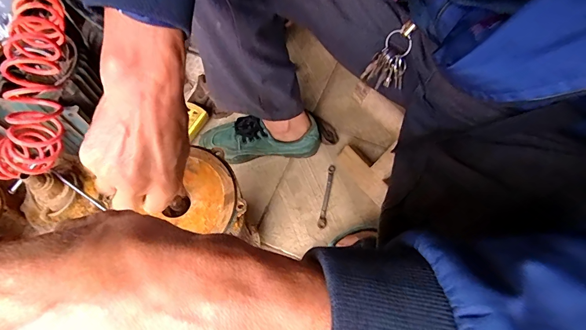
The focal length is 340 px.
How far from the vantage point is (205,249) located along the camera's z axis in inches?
4.72

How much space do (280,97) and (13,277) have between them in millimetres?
519

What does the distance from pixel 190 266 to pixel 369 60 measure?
43.5 cm

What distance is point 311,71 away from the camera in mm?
869

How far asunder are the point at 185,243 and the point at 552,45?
0.650ft

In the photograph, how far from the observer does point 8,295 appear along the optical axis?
120 millimetres

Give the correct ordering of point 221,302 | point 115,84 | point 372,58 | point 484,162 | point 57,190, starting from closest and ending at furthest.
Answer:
point 221,302 → point 115,84 → point 484,162 → point 372,58 → point 57,190

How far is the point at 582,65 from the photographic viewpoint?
0.169m

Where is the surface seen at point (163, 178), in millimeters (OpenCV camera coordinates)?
(-111, 12, 295)

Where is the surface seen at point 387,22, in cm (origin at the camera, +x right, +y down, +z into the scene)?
(12.2, -18.3, 44.1)

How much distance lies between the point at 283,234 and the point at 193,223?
30.7cm

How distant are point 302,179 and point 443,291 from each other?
0.623m

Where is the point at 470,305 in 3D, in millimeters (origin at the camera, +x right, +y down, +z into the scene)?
(59, 46, 113)

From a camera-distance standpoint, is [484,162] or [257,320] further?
[484,162]

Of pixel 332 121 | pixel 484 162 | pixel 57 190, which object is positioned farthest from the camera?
pixel 332 121

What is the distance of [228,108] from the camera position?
66.9 cm

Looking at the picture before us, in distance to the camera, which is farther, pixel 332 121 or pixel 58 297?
pixel 332 121

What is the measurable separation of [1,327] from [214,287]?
0.251 ft

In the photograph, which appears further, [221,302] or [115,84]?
[115,84]

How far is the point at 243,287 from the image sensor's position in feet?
0.372

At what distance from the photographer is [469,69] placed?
20.9cm

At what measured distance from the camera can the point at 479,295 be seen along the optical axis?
0.113 metres

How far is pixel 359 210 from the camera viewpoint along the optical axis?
71.0 cm
